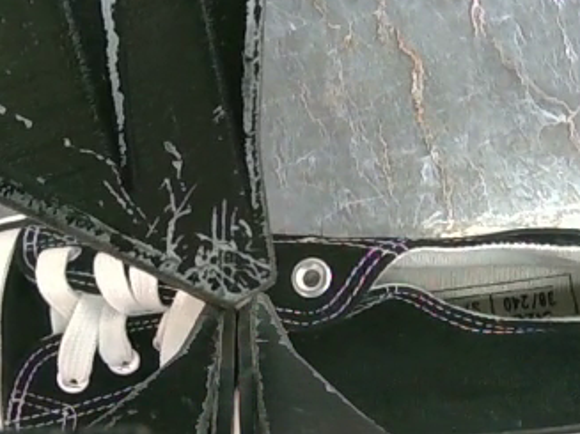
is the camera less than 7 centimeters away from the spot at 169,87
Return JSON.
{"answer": false}
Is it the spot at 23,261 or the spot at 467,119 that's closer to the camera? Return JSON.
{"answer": "spot at 23,261"}
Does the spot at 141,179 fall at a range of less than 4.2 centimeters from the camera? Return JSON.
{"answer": false}
